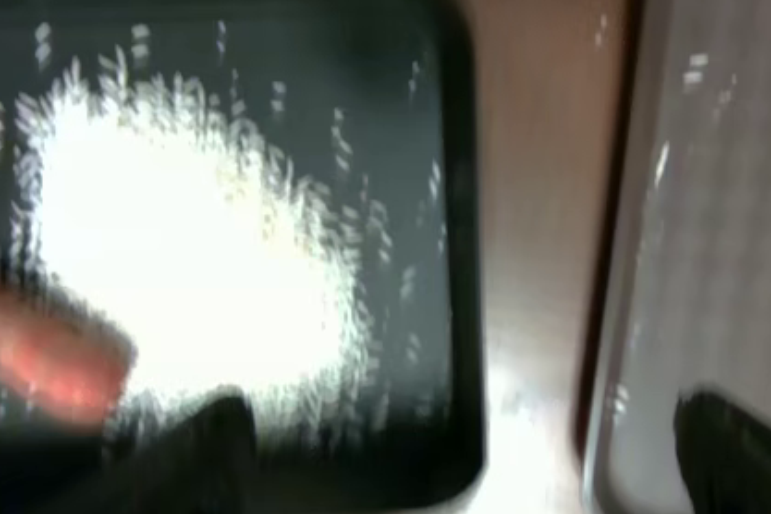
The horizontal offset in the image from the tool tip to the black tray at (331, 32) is 1.8 inches to the left.
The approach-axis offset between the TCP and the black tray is 5.7 inches.
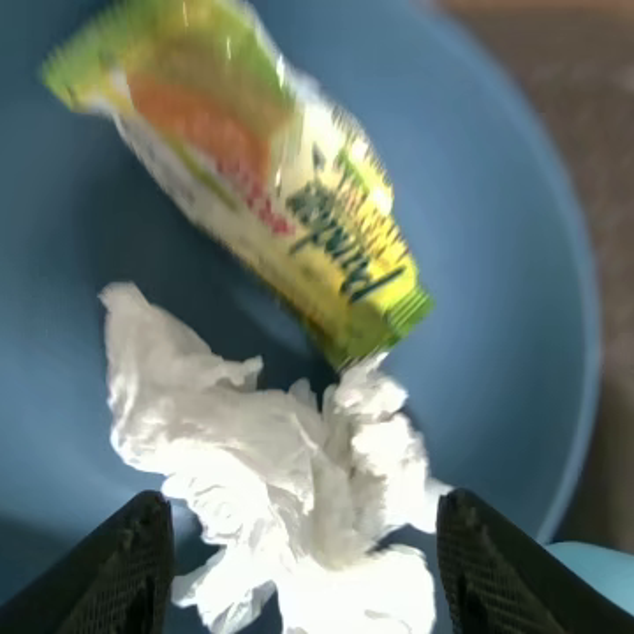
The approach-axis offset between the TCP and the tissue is 1.8 inches.
